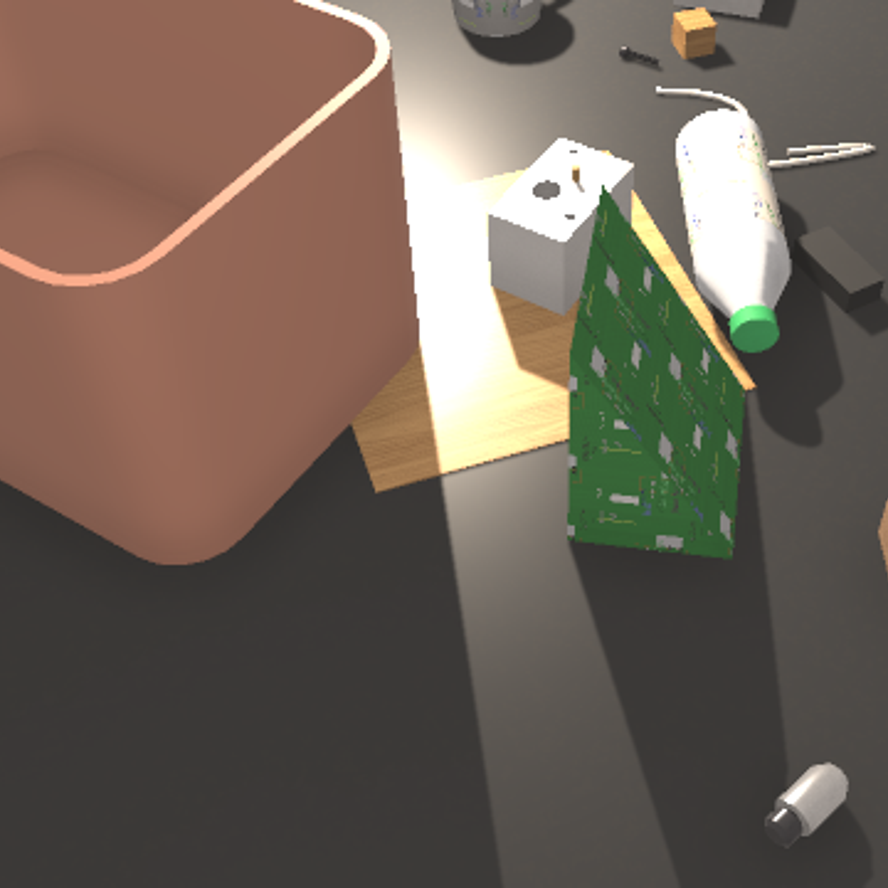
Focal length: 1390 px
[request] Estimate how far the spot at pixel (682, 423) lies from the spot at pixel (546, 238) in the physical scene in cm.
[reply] 18
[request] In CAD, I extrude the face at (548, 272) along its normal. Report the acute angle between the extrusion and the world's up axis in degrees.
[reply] 90
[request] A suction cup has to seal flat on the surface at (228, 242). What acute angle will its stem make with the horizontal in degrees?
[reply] 0
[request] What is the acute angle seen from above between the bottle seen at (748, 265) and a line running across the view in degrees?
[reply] 89
